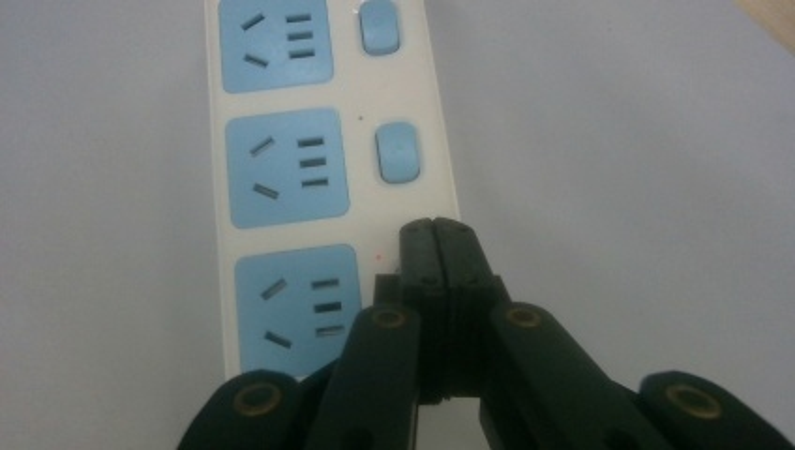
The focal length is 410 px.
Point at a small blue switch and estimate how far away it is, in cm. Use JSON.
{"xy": [396, 135], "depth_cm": 12.1}
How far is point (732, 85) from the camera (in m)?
0.161
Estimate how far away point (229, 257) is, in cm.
11.5
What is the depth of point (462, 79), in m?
0.158
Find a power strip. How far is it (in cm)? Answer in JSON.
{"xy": [332, 171], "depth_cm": 12.0}
